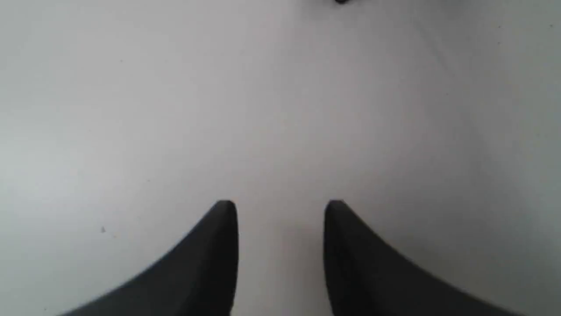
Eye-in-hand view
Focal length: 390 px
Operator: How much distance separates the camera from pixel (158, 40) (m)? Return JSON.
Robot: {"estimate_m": 0.200}
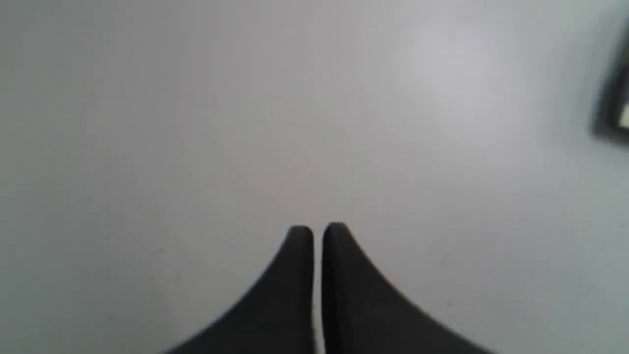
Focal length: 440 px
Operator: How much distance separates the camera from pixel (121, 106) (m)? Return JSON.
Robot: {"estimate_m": 0.214}
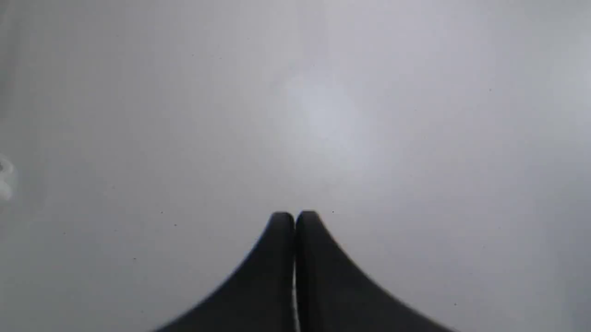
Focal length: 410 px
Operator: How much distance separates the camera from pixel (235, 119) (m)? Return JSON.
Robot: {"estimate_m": 0.361}
